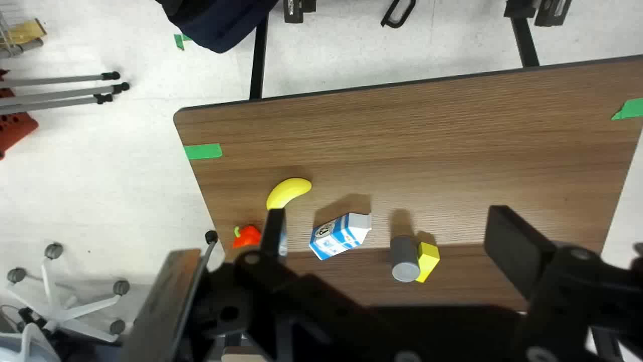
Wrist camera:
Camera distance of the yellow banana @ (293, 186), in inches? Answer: about 22.2 inches
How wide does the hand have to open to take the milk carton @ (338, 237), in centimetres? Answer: about 5.4 centimetres
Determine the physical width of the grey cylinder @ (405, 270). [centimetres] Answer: about 4.1 centimetres
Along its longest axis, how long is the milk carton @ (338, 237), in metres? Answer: about 0.107 metres
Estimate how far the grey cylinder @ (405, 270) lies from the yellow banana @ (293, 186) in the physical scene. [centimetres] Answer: about 21.5 centimetres
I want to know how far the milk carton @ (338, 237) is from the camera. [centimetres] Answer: about 57.8 centimetres
